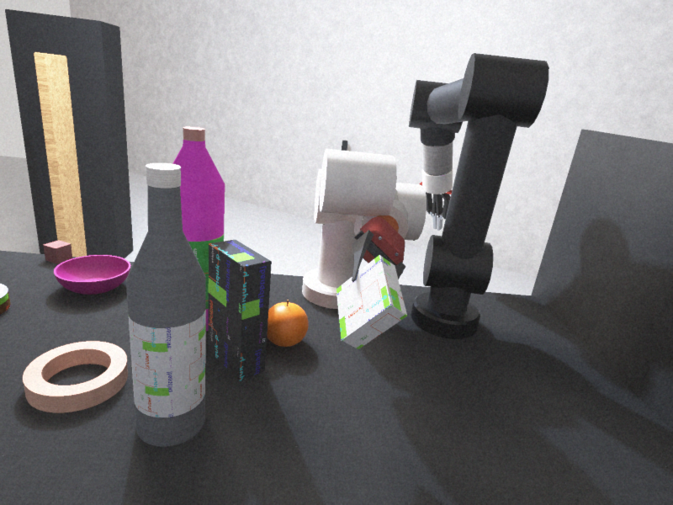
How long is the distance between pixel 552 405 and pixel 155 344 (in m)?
0.539

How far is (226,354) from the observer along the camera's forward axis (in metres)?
0.601

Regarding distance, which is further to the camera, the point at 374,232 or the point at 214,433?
the point at 374,232

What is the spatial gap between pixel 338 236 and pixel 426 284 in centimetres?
17.7

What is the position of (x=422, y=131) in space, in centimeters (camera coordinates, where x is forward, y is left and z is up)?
(89.5, -18.0, 25.2)

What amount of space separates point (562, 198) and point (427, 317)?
0.411 meters

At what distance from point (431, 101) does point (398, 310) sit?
505 millimetres

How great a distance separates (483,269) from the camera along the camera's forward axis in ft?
2.356

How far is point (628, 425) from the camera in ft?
1.942

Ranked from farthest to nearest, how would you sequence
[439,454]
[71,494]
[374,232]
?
[374,232] > [439,454] > [71,494]

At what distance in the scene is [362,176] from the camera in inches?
25.01

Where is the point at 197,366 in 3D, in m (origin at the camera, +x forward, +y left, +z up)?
(0.462, 0.150, -0.123)

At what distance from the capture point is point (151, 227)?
1.337 feet

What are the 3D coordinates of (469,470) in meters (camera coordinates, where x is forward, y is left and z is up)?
(0.489, -0.152, -0.248)

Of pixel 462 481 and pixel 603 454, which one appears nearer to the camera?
pixel 462 481

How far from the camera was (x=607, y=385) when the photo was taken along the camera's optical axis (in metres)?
0.677

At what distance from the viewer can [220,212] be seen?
2.119 ft

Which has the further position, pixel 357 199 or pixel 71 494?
pixel 357 199

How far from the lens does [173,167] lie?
1.320 ft

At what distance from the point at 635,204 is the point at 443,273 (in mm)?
326

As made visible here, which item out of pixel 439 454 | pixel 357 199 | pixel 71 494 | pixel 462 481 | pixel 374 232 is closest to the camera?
pixel 71 494

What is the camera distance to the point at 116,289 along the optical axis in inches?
31.02

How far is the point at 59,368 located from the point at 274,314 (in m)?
0.290
